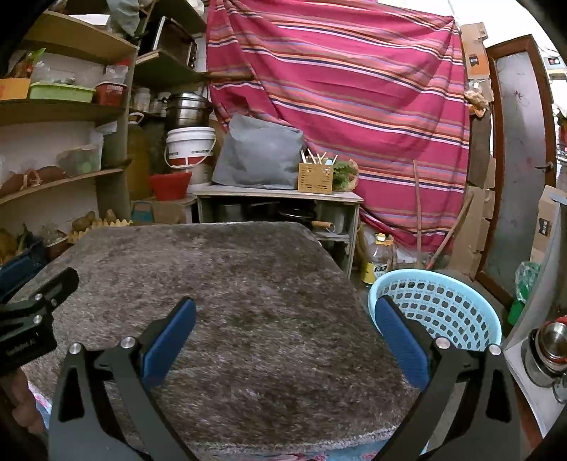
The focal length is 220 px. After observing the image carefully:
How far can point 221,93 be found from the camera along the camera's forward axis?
1.15 metres

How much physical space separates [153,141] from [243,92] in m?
0.61

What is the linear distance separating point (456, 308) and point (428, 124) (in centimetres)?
131.9

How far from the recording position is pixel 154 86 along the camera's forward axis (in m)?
1.00

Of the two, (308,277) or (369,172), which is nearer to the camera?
(308,277)

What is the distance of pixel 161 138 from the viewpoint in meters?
1.09

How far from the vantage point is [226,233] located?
0.57 meters

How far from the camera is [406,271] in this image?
0.37 m

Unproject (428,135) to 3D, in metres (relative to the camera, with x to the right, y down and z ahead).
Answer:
(0.970, -0.655, 1.124)

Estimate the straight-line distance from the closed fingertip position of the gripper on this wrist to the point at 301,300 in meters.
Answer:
0.18

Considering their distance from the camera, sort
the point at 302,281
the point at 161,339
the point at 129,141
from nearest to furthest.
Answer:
the point at 161,339, the point at 302,281, the point at 129,141

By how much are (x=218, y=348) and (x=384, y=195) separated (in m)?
1.33

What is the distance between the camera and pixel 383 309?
9.8 centimetres

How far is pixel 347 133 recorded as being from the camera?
3.773 feet

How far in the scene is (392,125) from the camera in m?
1.12

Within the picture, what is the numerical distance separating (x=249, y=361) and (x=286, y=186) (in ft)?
2.84

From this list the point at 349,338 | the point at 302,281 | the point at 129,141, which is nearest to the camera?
the point at 349,338

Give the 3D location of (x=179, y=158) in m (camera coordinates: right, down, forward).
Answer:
(-0.569, -0.406, 1.038)

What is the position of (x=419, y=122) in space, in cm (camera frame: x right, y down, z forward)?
(87.3, -71.6, 108.8)

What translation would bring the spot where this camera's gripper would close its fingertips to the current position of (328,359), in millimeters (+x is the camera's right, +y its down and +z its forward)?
(45, 96, 70)

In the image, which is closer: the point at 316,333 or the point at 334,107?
the point at 316,333

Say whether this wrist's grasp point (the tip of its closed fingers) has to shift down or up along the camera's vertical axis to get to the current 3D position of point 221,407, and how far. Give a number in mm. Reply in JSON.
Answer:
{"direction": "down", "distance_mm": 116}

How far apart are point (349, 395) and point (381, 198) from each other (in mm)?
1311

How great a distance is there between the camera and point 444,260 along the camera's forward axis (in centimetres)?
135.6

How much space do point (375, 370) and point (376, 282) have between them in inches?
6.82

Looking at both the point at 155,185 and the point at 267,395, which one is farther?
the point at 155,185

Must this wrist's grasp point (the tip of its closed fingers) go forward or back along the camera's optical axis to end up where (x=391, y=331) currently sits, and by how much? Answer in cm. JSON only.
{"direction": "back", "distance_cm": 4.2}
